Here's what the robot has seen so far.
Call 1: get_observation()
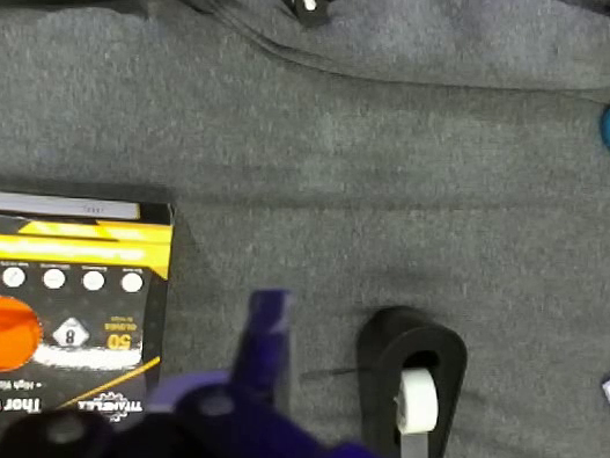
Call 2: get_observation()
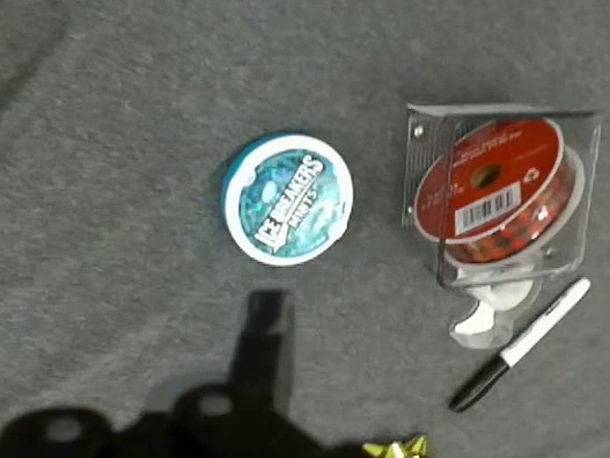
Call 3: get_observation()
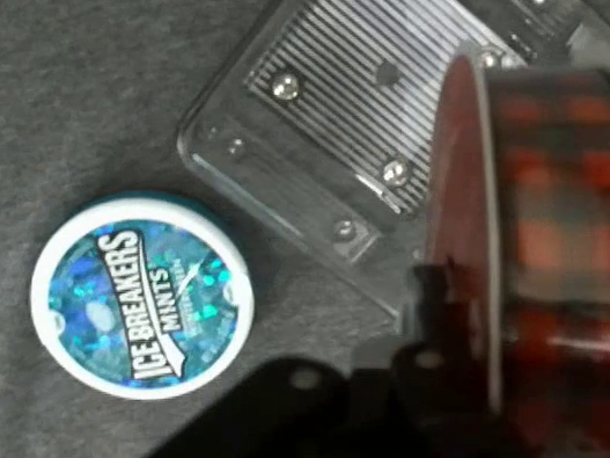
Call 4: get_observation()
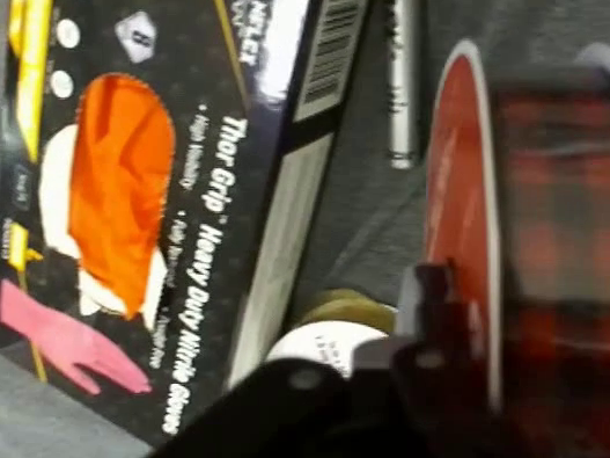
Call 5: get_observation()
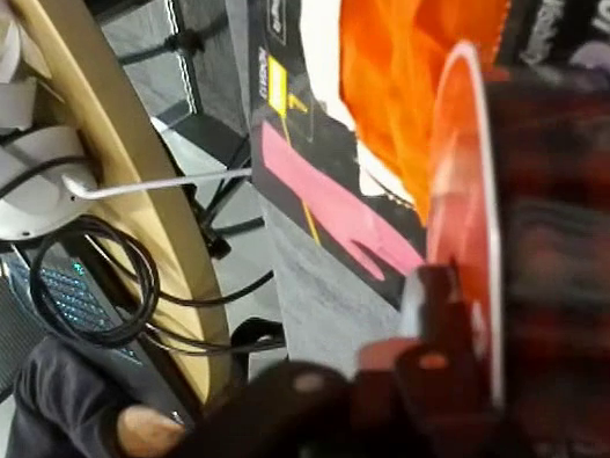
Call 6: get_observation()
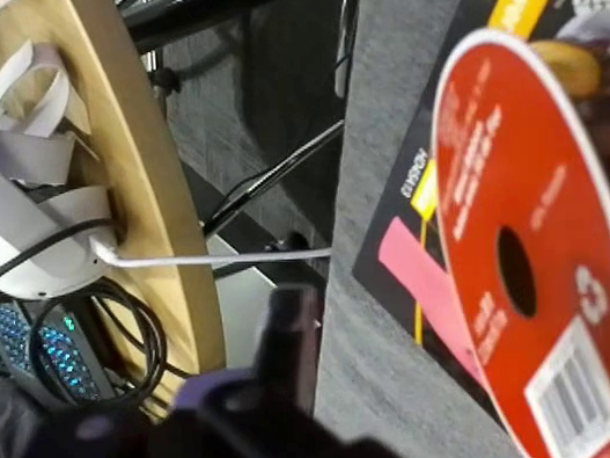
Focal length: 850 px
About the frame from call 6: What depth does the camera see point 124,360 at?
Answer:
The depth of point 124,360 is 74.0 centimetres.
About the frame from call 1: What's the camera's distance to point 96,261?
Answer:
Point 96,261 is at a depth of 49.6 centimetres.
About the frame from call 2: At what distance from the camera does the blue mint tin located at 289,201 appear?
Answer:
In camera coordinates, the blue mint tin located at 289,201 has a depth of 49.2 centimetres.
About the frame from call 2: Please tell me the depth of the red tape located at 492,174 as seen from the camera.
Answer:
The red tape located at 492,174 is at a depth of 49.1 centimetres.
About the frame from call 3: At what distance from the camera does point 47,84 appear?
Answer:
The z-distance from the camera to point 47,84 is 30.1 centimetres.
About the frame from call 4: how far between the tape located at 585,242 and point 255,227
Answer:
The distance of the tape located at 585,242 from point 255,227 is about 22.1 centimetres.
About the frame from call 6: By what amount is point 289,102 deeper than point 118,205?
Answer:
Behind point 118,205, at a greater camera distance, sits point 289,102, by 97.1 centimetres.
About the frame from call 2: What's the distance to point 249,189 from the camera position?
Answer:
The distance from the camera to point 249,189 comes out to 48.2 centimetres.
